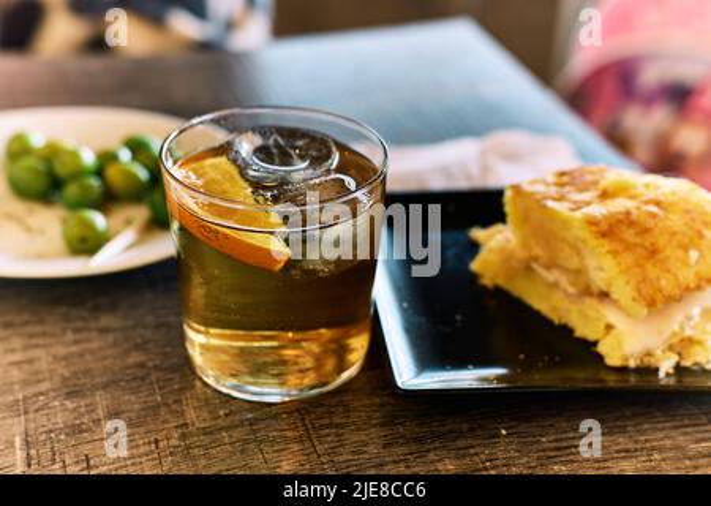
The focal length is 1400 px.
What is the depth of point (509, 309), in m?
0.580
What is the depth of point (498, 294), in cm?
58.9
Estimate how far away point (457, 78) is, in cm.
84.2
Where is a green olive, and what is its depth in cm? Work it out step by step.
Location: (127, 181)
Opposite edges: (103, 174), (149, 185)
Span in the image = √((149 − 103)² + (185 − 174)²) = 47 px
Actual span ≈ 2.2 cm
Distance = focal length × actual span ÷ span in the image = 1400 × 2.2 ÷ 47 = 65.5 cm
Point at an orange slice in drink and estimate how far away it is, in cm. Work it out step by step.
Location: (225, 236)
Opposite edges: (180, 165), (280, 268)
Span in the image = √((280 − 180)² + (268 − 165)²) = 144 px
Actual span ≈ 5.1 cm
Distance = focal length × actual span ÷ span in the image = 1400 × 5.1 ÷ 144 = 49.6 cm
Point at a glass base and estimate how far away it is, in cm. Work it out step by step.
Location: (272, 392)
Opposite edges: (203, 380), (359, 370)
Span in the image = √((359 − 203)² + (380 − 370)²) = 156 px
Actual span ≈ 5.9 cm
Distance = focal length × actual span ÷ span in the image = 1400 × 5.9 ÷ 156 = 52.9 cm
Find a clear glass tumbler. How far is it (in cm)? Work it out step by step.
Location: (275, 247)
Opposite edges: (272, 108), (278, 399)
Span in the image = √((278 − 272)² + (399 − 108)²) = 291 px
Actual span ≈ 10.7 cm
Distance = focal length × actual span ÷ span in the image = 1400 × 10.7 ÷ 291 = 51.5 cm
